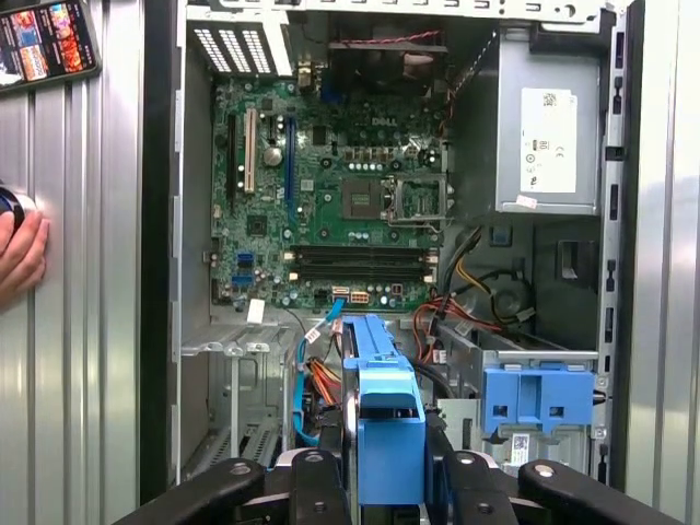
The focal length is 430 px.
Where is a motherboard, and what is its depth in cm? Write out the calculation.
Position in the image: (331, 201)
Edges: (213, 192), (449, 198)
Span in the image = sqrt((449 - 213)^2 + (198 - 192)^2) = 236 px
Physical span ≈ 24.8 cm
Depth = focal length * physical span / span in the image = 430 * 24.8 / 236 = 45.2 cm
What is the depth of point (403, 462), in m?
0.132
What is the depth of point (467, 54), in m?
0.371
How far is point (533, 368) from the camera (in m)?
0.325
